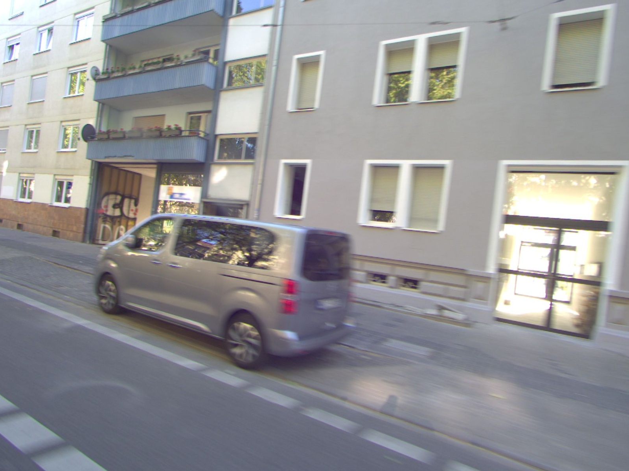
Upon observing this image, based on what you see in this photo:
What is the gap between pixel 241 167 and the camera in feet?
45.6

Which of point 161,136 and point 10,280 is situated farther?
point 161,136

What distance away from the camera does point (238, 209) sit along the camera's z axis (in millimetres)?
14366

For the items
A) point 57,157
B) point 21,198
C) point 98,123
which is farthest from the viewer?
point 21,198

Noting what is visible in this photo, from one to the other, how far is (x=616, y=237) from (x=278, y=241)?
7749 mm

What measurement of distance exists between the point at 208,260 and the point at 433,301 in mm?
6657

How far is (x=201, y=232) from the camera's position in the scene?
555 centimetres

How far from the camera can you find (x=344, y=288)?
5524 mm

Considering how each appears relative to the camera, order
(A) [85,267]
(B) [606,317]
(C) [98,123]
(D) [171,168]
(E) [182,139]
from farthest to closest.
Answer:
(C) [98,123], (D) [171,168], (E) [182,139], (A) [85,267], (B) [606,317]

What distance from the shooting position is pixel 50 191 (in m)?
20.4

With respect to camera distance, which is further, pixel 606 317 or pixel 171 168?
pixel 171 168

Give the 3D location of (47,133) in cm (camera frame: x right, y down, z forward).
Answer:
(-1456, -537, 2105)

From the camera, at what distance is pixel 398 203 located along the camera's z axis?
419 inches

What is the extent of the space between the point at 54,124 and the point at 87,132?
14.8 feet

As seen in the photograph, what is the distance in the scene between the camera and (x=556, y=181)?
35.7 feet

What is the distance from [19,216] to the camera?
22.0 meters

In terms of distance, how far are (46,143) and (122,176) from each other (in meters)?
5.64

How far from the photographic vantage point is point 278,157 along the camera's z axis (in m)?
12.8

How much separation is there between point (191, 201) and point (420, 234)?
902 cm

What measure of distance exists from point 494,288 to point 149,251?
25.4 ft

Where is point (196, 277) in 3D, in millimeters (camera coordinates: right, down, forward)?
(-1673, 576, 5449)

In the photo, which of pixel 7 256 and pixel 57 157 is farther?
pixel 57 157

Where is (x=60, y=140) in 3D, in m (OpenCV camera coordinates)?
(-13.49, -4.85, 20.48)
